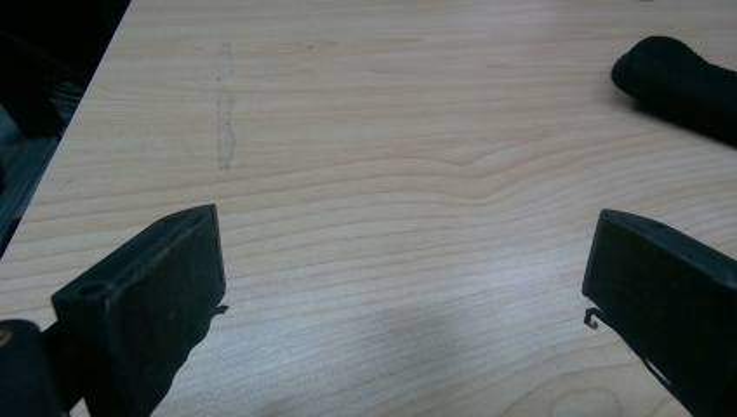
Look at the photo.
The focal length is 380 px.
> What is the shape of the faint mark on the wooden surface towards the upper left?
A long, narrow strip
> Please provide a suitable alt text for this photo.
Two dark gripper jaws extend over a pale wood-grain surface, with a dark fabric-like item at the upper right.
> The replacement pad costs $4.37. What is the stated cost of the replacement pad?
The replacement pad costs $4.37.
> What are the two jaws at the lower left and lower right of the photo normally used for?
They are normally used for gripping and holding objects.
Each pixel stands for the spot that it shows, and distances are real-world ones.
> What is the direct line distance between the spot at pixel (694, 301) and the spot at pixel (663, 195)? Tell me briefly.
It's about 16.0 centimeters.
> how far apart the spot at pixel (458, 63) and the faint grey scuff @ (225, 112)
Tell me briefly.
Around 17.5 centimeters.
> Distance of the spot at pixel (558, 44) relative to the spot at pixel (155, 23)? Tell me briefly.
It's about 34.4 centimeters.
